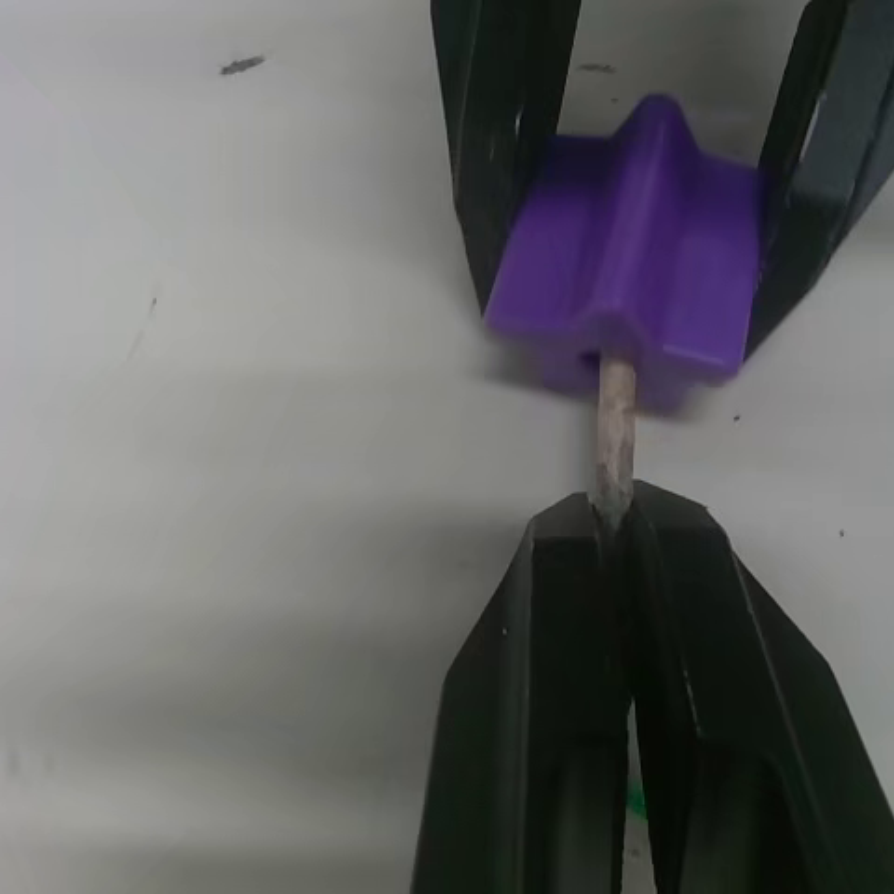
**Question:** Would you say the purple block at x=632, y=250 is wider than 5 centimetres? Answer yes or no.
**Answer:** No

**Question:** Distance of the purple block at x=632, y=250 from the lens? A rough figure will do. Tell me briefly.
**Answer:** The camera is separated from the purple block at x=632, y=250 by 8 centimetres.

